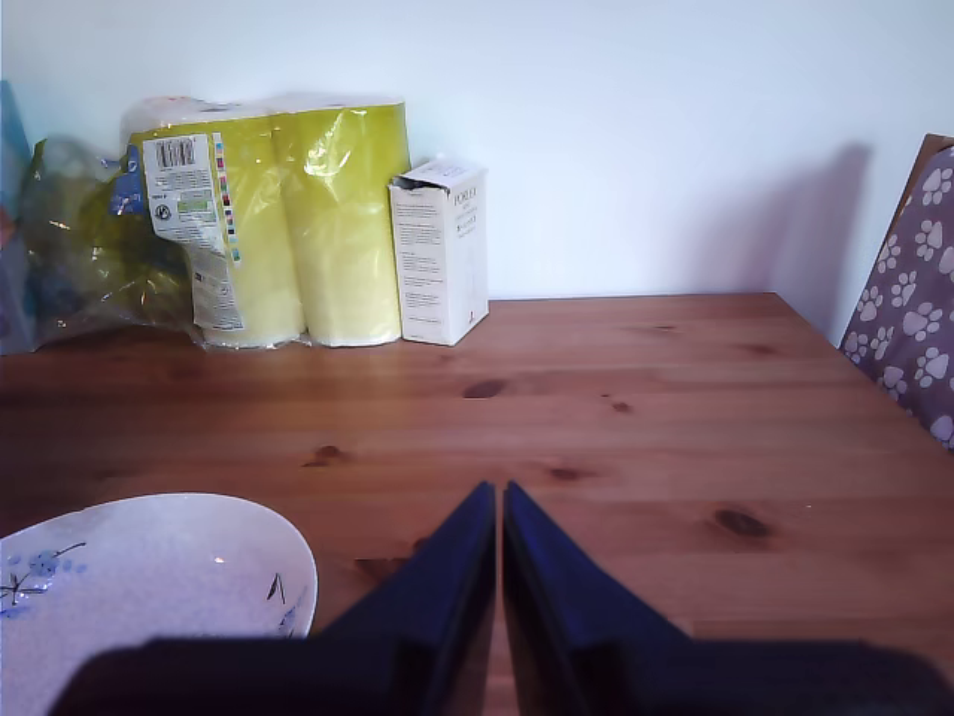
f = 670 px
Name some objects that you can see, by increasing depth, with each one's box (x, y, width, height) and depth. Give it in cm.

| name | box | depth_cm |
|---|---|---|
| white floral plate | [0, 494, 318, 222] | 34.6 |
| paw print fabric chair | [841, 136, 113, 313] | 54.7 |
| yellow paper towel pack | [124, 97, 182, 251] | 55.0 |
| yellow paper towel pack | [265, 94, 145, 252] | 55.5 |
| white cardboard box | [389, 160, 100, 186] | 56.9 |
| clear plastic bag | [18, 137, 176, 211] | 64.2 |

